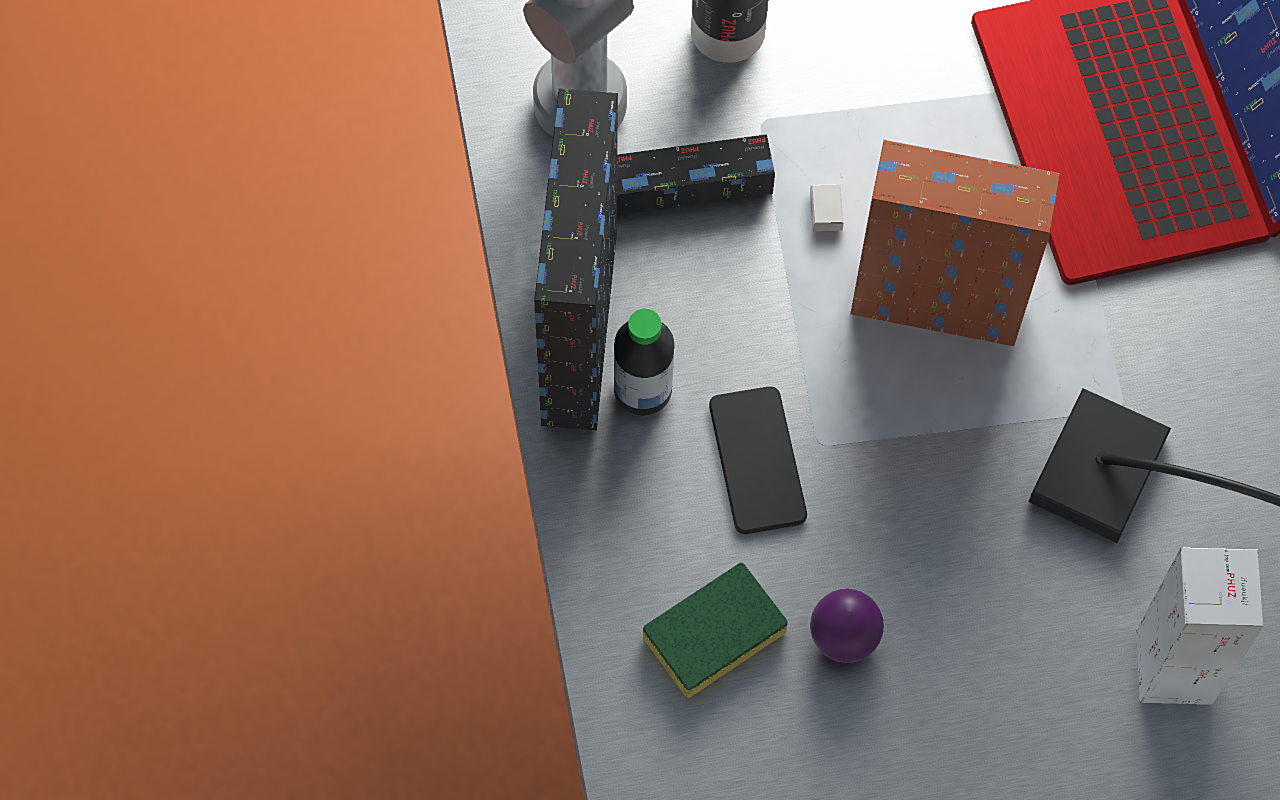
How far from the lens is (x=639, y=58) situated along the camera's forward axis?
2.732 meters

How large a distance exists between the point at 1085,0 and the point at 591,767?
3.098 feet

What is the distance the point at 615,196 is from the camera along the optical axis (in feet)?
8.334

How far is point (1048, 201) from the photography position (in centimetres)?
240.3

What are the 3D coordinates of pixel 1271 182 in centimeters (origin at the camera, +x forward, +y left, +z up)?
(264.2, -61.6, 21.2)

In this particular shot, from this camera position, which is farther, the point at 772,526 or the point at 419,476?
the point at 419,476

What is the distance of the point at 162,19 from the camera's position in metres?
3.498

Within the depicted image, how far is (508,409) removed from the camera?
327.7cm

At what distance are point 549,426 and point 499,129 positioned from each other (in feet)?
1.074

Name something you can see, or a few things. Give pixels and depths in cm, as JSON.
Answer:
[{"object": "block", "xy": [826, 207], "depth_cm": 264.4}]

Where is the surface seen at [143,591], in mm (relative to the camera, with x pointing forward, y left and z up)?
(3176, 582, -225)

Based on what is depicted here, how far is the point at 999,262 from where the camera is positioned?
96.76 inches

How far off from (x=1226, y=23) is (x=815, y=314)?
1.686 ft

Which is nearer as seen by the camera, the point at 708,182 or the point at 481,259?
the point at 708,182

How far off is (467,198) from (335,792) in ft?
2.553

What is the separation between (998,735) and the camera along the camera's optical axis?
2.444 metres

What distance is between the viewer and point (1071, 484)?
8.256 ft

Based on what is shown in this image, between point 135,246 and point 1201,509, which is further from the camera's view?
point 135,246
